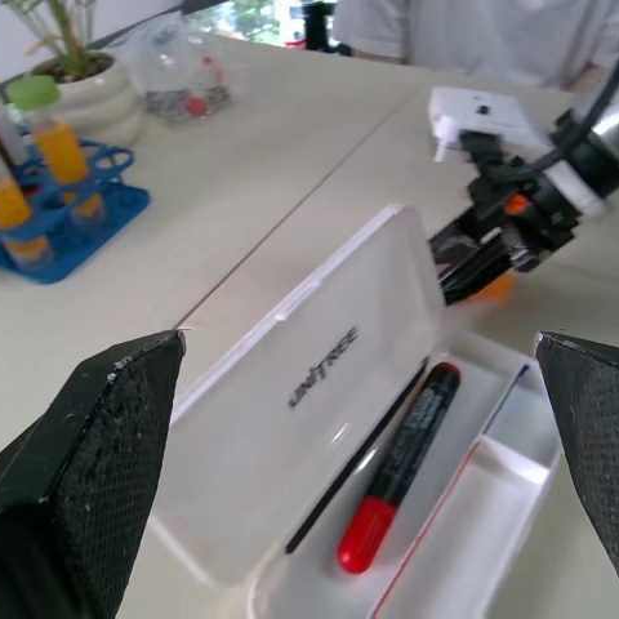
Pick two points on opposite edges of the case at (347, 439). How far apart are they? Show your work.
True span ≈ 15.9 cm
Opposite edges: (248, 334), (494, 595)
Span in the image = √((494 − 248)² + (595 − 334)²) = 359 px
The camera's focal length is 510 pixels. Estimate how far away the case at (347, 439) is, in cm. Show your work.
Distance from the camera = focal length × true span ÷ span in the image = 510 × 15.9 ÷ 359 = 22.6 cm
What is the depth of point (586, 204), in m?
0.276
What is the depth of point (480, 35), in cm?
81.7
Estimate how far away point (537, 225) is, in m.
0.293
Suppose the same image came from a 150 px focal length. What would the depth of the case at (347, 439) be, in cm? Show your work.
Distance from the camera = focal length × true span ÷ span in the image = 150 × 15.9 ÷ 359 = 6.6 cm
